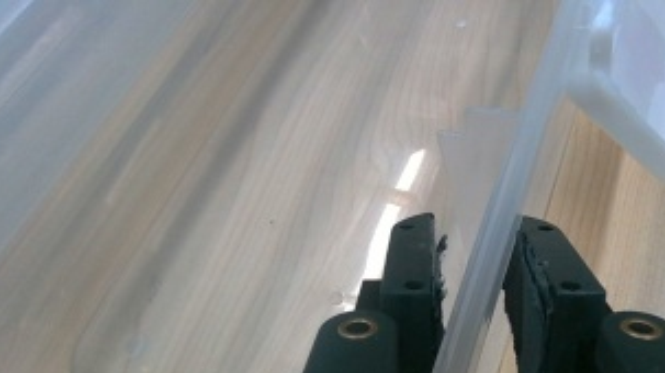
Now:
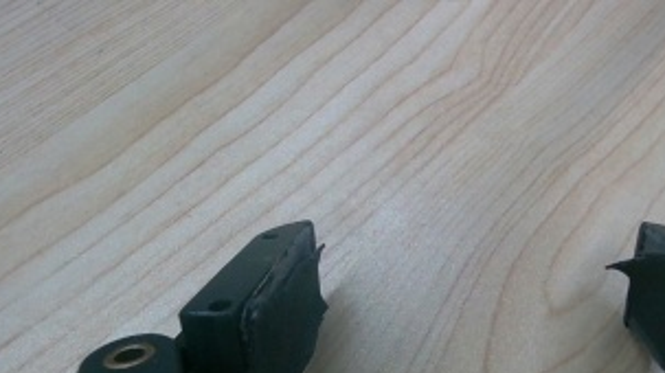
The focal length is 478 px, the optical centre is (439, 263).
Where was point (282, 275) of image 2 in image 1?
on the gripper
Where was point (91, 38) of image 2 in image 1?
out of view
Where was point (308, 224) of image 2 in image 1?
on the gripper
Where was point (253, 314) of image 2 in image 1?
on the gripper
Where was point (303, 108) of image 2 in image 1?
out of view
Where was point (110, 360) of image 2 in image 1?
on the gripper
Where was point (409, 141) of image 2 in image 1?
out of view
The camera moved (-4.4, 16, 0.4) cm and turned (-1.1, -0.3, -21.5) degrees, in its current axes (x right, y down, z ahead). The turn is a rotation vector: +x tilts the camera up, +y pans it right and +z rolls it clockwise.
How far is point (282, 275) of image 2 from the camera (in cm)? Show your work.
Same point in image 1: it moves with the camera, so can't triangulate
Depth ≈ 7.4 cm
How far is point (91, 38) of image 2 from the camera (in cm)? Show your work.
Same point in image 1: out of view, so can't triangulate
Depth ≈ 14.3 cm
